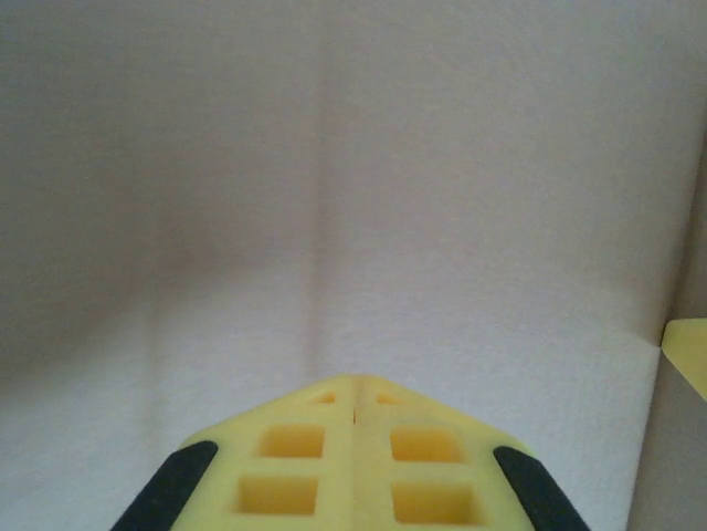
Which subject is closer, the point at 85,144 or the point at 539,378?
the point at 85,144

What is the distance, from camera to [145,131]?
0.106 metres

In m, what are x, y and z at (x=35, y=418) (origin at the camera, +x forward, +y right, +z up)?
(0.098, -0.073, -0.036)

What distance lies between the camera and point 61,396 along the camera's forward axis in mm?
101

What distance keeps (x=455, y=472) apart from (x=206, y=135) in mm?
101

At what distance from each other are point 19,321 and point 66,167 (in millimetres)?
35

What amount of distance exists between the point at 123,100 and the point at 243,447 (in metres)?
0.086

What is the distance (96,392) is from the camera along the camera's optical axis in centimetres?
10.6

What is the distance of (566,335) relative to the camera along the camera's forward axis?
16.8 cm

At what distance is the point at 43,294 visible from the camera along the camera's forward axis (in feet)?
0.316

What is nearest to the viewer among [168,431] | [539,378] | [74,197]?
[74,197]

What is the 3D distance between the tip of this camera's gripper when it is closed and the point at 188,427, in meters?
0.058

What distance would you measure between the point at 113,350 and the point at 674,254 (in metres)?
0.214

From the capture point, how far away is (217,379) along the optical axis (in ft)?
0.417

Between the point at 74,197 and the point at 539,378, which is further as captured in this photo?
the point at 539,378

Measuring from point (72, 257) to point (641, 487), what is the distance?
25.0 centimetres

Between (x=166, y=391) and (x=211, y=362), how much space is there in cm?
1.4

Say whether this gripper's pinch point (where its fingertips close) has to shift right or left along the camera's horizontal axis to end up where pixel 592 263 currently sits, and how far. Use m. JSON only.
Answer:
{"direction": "right", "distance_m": 0.093}

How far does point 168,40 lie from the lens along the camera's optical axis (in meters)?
0.107

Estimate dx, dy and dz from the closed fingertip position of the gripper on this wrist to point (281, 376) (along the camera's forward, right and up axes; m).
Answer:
(0.040, -0.023, -0.006)

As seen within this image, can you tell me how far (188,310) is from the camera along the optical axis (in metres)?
0.119

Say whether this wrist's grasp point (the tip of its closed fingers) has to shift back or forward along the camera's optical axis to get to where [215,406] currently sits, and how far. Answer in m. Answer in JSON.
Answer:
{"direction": "forward", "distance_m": 0.033}

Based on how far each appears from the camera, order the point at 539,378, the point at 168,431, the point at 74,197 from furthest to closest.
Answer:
1. the point at 539,378
2. the point at 168,431
3. the point at 74,197

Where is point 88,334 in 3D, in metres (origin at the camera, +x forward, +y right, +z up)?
(0.103, -0.063, -0.017)

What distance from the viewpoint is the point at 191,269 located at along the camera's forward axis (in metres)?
0.118

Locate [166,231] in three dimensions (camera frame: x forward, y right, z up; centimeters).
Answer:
(11.3, -4.9, 0.8)

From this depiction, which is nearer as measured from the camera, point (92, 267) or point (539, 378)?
point (92, 267)
